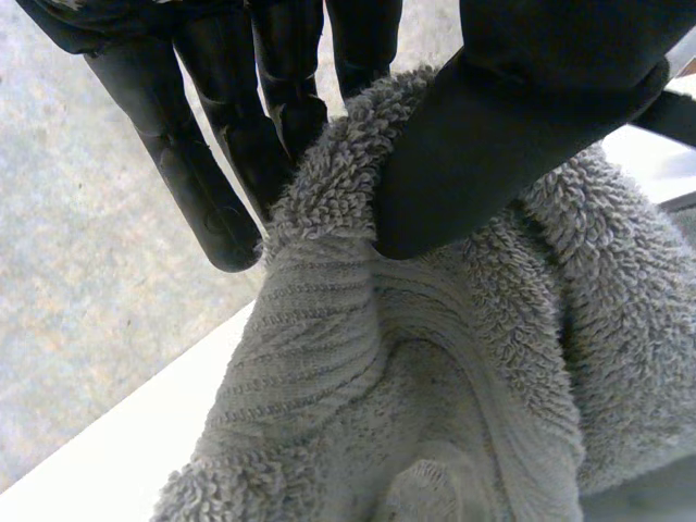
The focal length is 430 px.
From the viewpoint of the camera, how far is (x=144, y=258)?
27.92 inches

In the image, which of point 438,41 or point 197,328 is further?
point 438,41

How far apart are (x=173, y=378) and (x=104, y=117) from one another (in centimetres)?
43.1

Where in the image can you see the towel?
[358,358]

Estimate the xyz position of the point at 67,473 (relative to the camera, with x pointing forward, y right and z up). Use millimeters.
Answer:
(602, -400, -298)

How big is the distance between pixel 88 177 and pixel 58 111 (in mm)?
103

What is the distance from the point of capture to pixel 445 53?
1003 mm

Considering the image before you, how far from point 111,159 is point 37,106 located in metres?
0.12

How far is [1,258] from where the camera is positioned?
24.27 inches

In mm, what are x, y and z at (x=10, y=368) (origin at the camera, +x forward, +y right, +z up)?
(631, -505, -154)

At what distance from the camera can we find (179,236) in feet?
2.41

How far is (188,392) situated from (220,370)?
0.185ft

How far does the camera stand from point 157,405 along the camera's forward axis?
655mm

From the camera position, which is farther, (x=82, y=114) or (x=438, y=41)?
(x=438, y=41)

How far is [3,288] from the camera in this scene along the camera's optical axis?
2.035 ft

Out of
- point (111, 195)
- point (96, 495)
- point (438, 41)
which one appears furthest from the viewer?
point (438, 41)

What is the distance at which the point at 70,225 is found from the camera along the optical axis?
2.148ft

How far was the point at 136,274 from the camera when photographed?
0.70 metres
